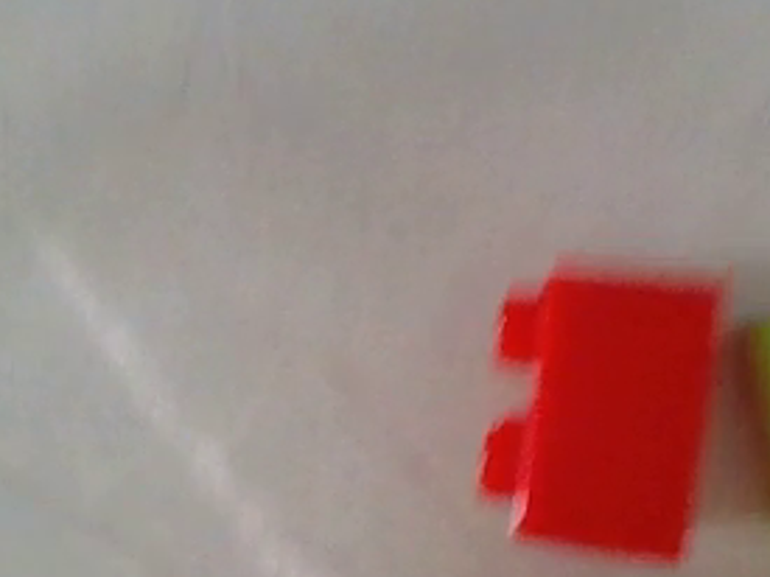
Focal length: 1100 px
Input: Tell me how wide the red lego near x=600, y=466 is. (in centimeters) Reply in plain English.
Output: The breadth of the red lego near x=600, y=466 is about 2cm.
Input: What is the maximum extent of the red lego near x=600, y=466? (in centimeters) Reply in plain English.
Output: Taking its longest dimension, the red lego near x=600, y=466 measures about 3cm.
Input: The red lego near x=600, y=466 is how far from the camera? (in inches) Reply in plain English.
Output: In camera coordinates, the red lego near x=600, y=466 has a depth of 5in.
